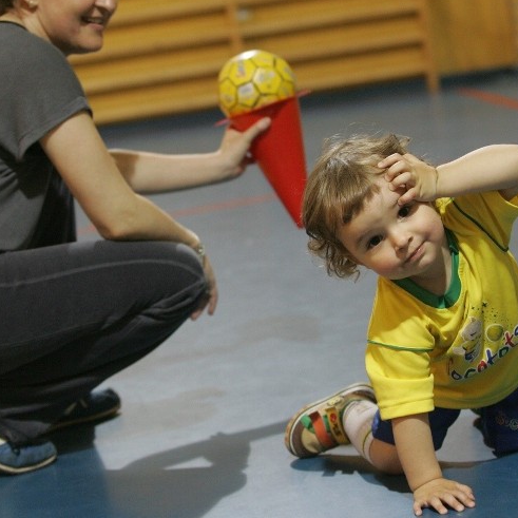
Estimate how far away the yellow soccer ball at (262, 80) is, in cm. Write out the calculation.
Opposite edges: (217, 93), (291, 67)
Physical size ≈ 18.4 cm
Size in pixels = √((291 − 217)² + (93 − 67)²) = 78 px
Focal length ≈ 1120 px
Depth = focal length × physical size / size in pixels = 1120 × 18.4 / 78 = 264.2 cm
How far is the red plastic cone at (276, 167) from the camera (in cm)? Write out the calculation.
Opposite edges: (262, 108), (301, 227)
Physical size ≈ 29.9 cm
Size in pixels = √((301 − 262)² + (227 − 108)²) = 125 px
Depth = focal length × physical size / size in pixels = 1120 × 29.9 / 125 = 267.9 cm
